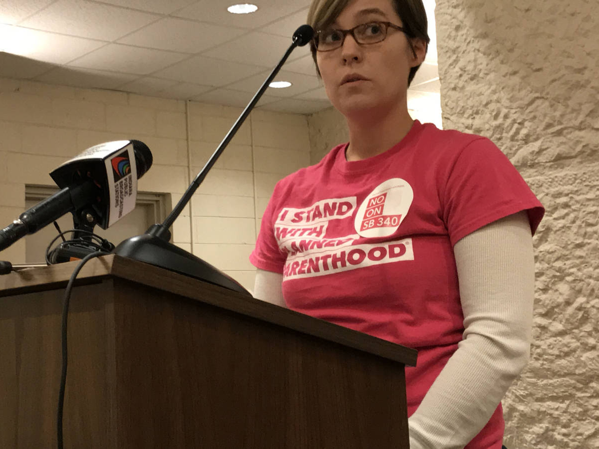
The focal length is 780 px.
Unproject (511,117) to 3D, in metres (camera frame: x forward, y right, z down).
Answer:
(1.54, 0.41, -0.21)

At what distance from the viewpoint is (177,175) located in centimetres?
628

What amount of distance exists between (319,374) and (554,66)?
3.16 feet

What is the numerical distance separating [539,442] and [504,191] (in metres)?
0.69

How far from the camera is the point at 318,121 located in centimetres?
704

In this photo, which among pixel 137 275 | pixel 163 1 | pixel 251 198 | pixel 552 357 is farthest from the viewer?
pixel 251 198

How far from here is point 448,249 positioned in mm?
1052

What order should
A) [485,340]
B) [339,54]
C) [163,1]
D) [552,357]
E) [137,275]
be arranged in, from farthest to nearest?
[163,1], [552,357], [339,54], [485,340], [137,275]

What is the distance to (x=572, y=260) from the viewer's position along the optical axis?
1438mm

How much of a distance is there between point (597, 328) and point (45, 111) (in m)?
4.99

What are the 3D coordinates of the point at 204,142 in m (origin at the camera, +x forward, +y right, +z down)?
(6.45, -0.78, -0.68)

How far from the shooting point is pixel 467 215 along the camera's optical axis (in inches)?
39.7

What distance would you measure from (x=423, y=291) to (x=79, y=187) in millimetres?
468

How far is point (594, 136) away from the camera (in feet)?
4.58

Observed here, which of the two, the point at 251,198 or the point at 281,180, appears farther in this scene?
the point at 251,198

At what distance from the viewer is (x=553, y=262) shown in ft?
4.81

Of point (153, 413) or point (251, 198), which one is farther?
point (251, 198)

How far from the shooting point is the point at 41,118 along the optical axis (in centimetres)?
564

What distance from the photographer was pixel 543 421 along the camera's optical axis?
4.87ft

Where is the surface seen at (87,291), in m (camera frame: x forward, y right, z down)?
(0.62, -0.17, 0.05)

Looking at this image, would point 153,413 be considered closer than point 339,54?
Yes

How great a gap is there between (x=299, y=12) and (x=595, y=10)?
3.26m

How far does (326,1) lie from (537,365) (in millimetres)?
788
